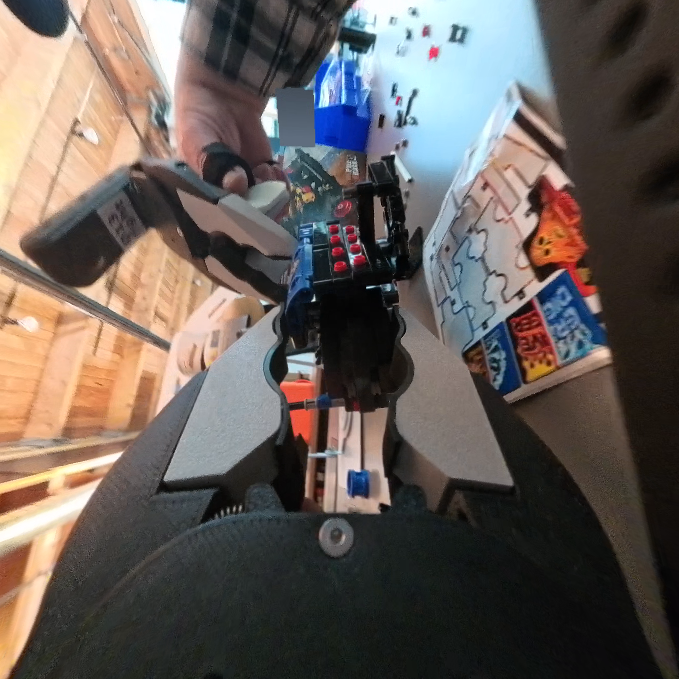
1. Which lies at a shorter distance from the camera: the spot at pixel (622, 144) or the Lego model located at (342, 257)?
The spot at pixel (622, 144).
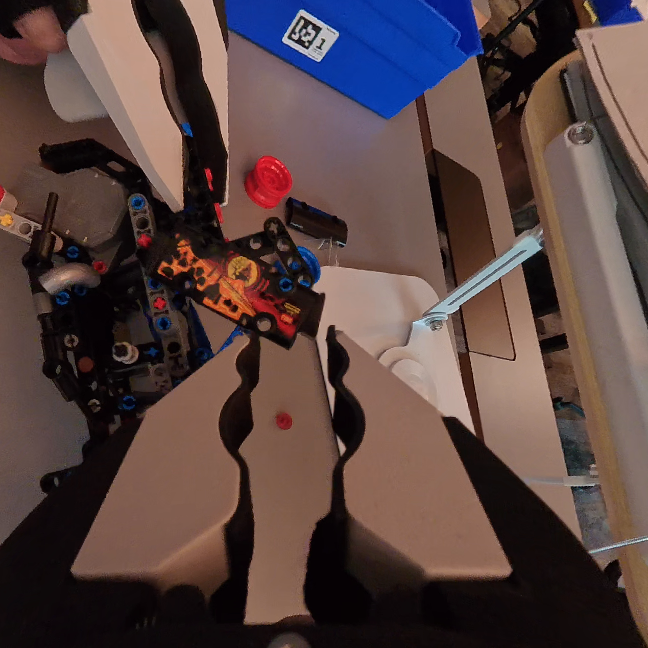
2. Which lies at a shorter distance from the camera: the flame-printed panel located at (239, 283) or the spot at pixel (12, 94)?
The flame-printed panel located at (239, 283).
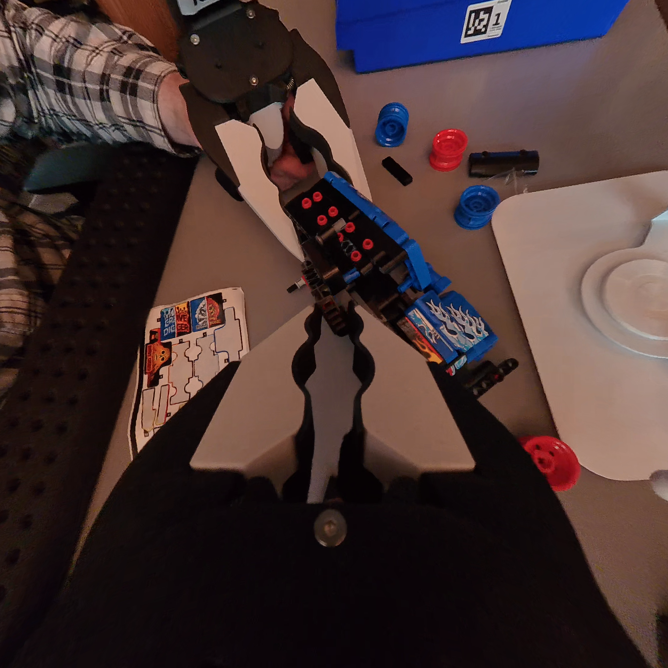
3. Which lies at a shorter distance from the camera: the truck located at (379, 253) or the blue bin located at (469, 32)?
The truck.
